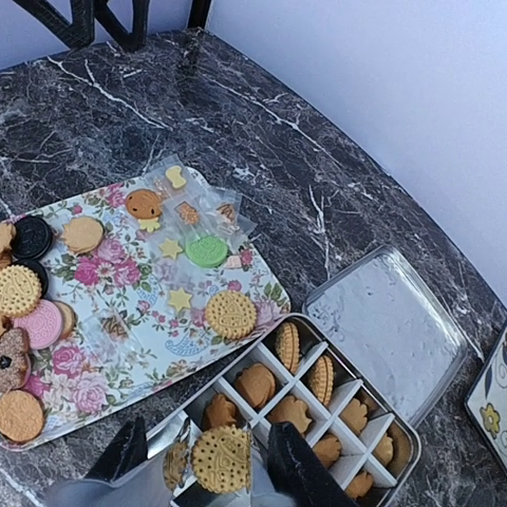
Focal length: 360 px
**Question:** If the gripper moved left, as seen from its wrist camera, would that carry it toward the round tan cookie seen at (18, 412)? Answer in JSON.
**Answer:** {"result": "yes"}

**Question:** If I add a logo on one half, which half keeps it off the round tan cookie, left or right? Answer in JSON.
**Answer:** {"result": "right"}

